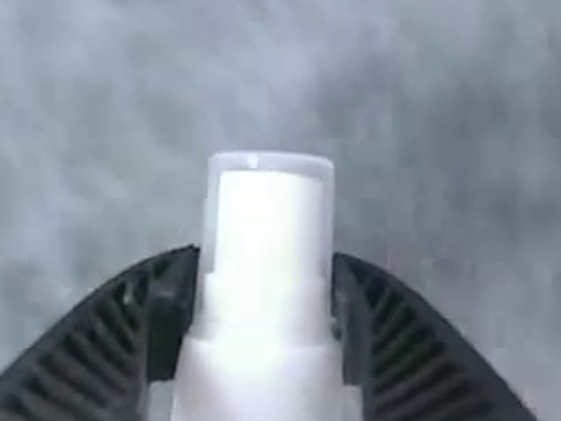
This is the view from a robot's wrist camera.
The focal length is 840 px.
Depth of the spot at (x=496, y=145) from the viewer?
Answer:
15.4 cm.
Which of these two is further from the camera: the spot at (x=378, y=335), the spot at (x=505, y=193)?
Answer:
The spot at (x=505, y=193).
Tell which is farther away: the spot at (x=341, y=275) or the spot at (x=62, y=49).
Answer:
The spot at (x=62, y=49).
Need the closer of the spot at (x=423, y=126) and the spot at (x=195, y=371) to the camera.
Answer:
The spot at (x=195, y=371).
How far from the spot at (x=423, y=126) is the spot at (x=195, y=371)?
Answer:
6.2 cm.
